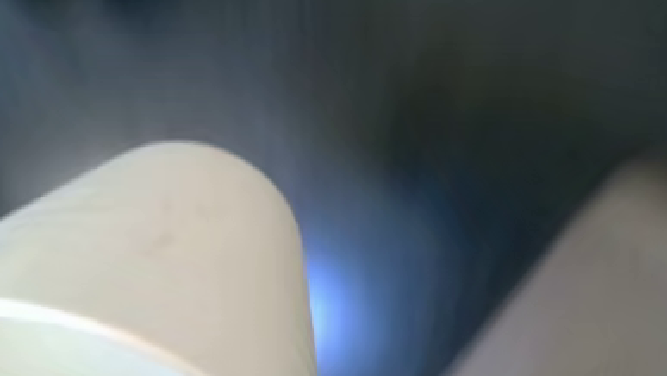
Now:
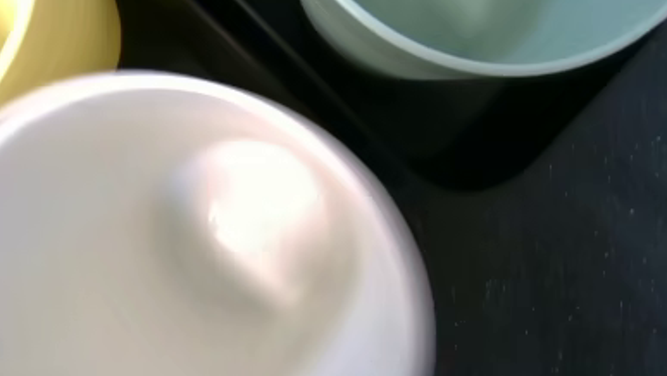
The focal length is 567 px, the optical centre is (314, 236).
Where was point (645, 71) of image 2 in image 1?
out of view
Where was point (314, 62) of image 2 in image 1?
out of view
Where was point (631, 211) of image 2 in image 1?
out of view
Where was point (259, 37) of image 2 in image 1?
out of view
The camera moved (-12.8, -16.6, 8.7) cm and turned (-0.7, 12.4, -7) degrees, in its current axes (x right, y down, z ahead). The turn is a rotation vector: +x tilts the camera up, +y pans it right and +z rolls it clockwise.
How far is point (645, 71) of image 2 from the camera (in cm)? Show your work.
Match in image 1: out of view, so can't triangulate
Depth: about 16.5 cm
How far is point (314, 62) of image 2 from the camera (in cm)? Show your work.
Match in image 1: out of view, so can't triangulate
Depth: about 15.9 cm
